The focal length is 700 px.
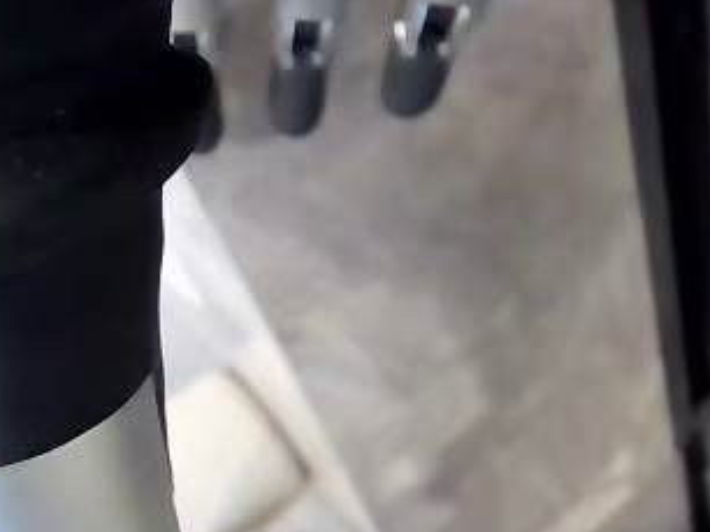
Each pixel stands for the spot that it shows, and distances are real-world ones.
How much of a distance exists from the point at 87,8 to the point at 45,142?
0.038 ft

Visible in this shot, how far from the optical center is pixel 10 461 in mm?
72

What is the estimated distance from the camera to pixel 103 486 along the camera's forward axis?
0.267 feet

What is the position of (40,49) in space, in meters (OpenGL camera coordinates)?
(-0.024, 0.017, -0.051)

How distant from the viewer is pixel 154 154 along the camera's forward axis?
0.210ft

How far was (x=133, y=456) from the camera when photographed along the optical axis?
0.273 ft

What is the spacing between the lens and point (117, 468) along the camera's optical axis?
82 millimetres

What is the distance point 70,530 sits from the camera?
8.3 cm

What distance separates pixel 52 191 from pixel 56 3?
16 millimetres

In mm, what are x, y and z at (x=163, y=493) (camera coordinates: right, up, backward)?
(-25, -30, -93)

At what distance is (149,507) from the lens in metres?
0.090

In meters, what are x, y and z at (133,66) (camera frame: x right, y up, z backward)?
(-0.020, 0.018, -0.060)

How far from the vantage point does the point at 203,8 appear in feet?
0.465

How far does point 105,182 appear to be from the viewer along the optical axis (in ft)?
0.195
